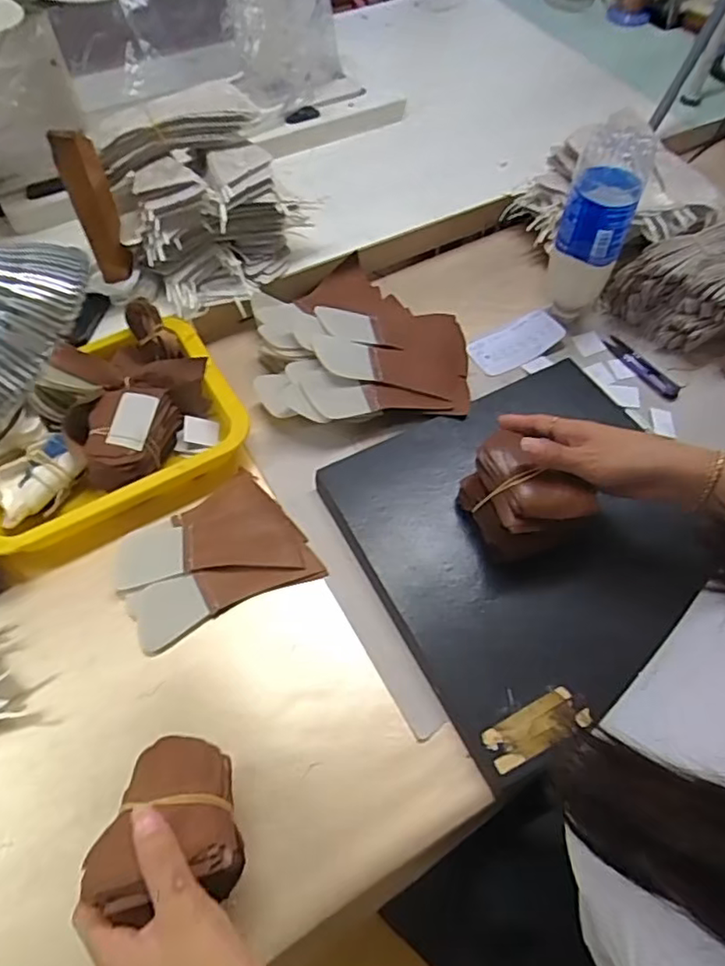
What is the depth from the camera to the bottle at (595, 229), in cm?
60.5
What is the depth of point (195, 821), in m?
0.361
